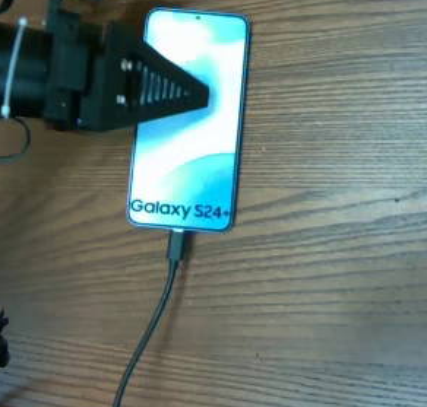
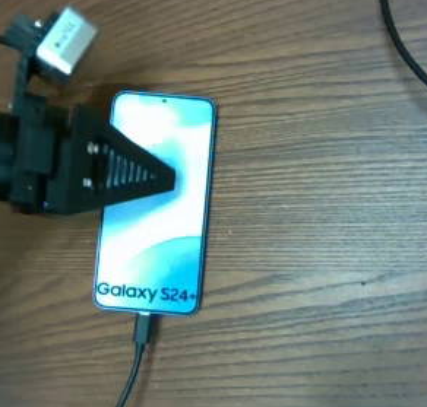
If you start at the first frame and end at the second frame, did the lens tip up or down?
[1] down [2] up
[2] up
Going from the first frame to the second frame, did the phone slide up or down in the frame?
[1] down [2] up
[1] down
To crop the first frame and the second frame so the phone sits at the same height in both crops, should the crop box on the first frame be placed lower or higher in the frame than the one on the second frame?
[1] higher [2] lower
[1] higher
